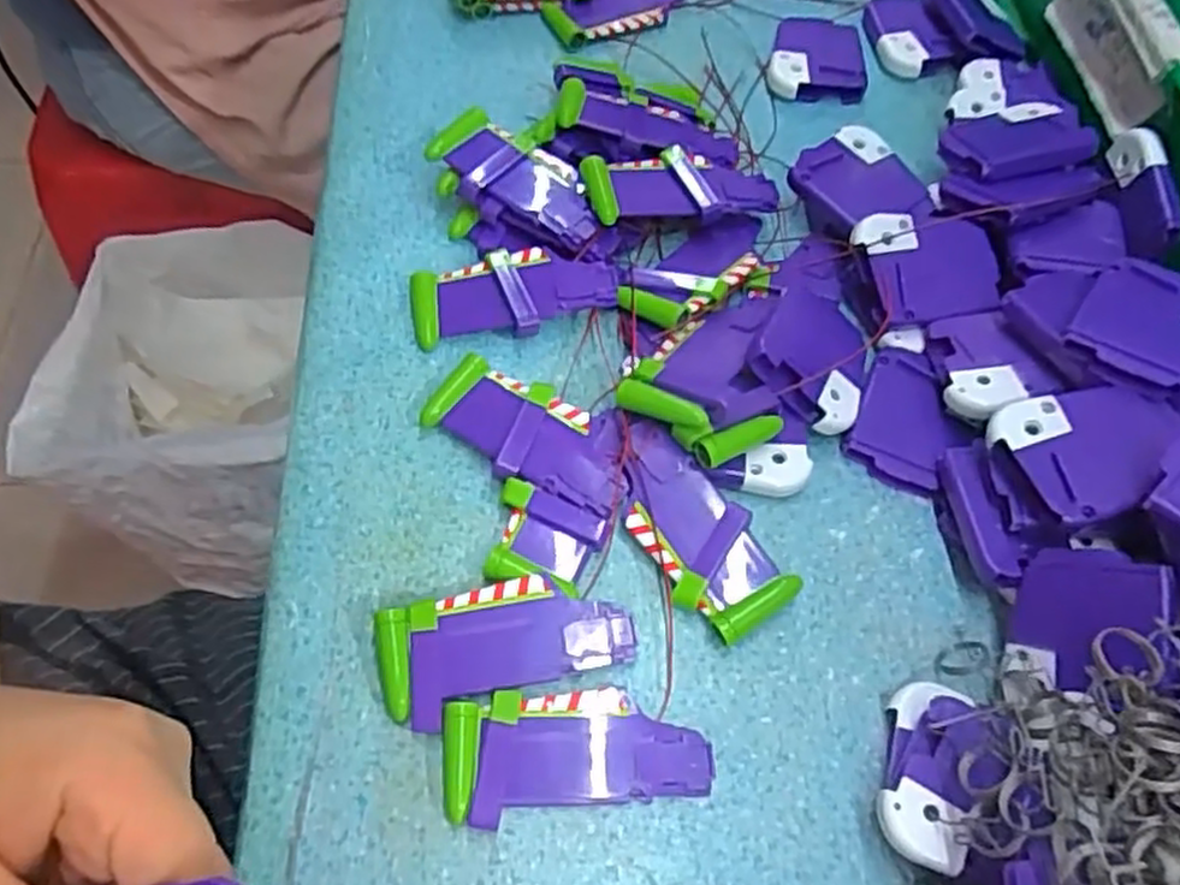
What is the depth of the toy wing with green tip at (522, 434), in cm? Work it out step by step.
Endpoints: (426, 400), (624, 489)
Physical span ≈ 8.9 cm
Span in the image = √((624 − 426)² + (489 − 400)²) = 217 px
Focal length ≈ 880 px
Distance = focal length × physical span / span in the image = 880 × 8.9 / 217 = 36.1 cm
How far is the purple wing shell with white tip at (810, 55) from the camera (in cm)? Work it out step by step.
Endpoints: (765, 73), (867, 73)
Physical span ≈ 5.7 cm
Span in the image = 867 − 765 = 102 px
Distance = focal length × physical span / span in the image = 880 × 5.7 / 102 = 49.2 cm
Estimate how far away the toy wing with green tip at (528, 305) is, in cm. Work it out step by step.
Endpoints: (410, 307), (619, 273)
Physical span ≈ 9.4 cm
Span in the image = √((619 − 410)² + (307 − 273)²) = 212 px
Distance = focal length × physical span / span in the image = 880 × 9.4 / 212 = 39.0 cm
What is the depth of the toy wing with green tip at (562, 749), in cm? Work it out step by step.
Endpoints: (443, 786), (711, 744)
Physical span ≈ 9.3 cm
Span in the image = √((711 − 443)² + (786 − 744)²) = 271 px
Distance = focal length × physical span / span in the image = 880 × 9.3 / 271 = 30.2 cm
